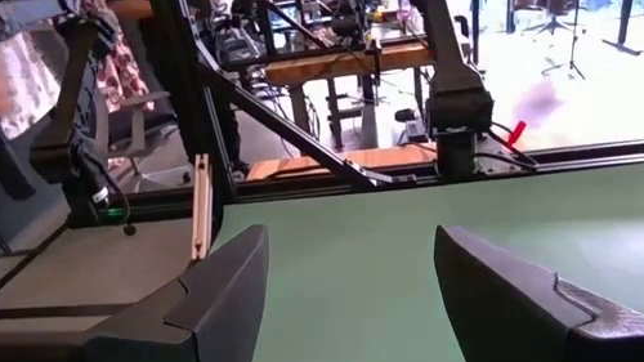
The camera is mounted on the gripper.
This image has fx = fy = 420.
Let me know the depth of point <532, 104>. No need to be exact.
About 294 centimetres from the camera.

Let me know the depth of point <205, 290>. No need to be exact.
About 7 centimetres from the camera.

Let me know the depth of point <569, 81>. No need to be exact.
About 324 centimetres from the camera.

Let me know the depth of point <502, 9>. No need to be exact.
About 377 centimetres from the camera.

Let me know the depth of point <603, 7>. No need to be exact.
About 367 centimetres from the camera.

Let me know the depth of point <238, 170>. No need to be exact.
About 73 centimetres from the camera.

